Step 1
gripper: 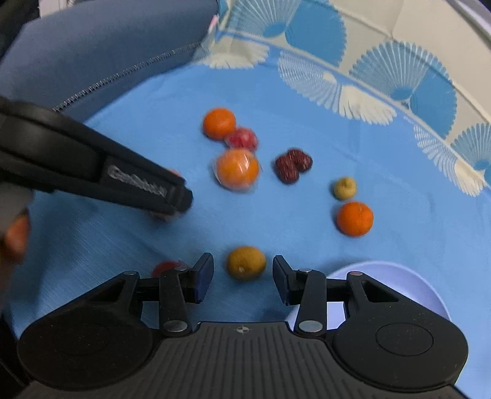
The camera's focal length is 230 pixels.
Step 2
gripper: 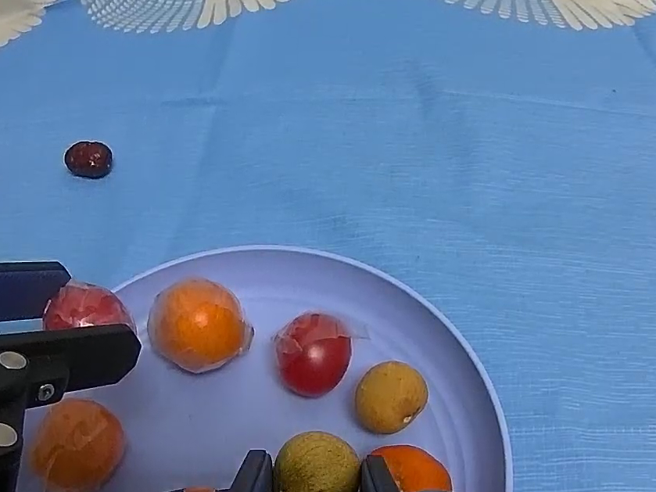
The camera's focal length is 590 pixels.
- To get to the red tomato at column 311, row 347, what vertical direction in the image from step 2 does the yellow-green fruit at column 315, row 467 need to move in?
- Up.
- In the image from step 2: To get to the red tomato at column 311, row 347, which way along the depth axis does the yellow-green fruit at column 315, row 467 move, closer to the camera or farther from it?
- Farther.
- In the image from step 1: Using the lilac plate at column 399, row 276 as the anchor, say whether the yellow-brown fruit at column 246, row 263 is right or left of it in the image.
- Left.
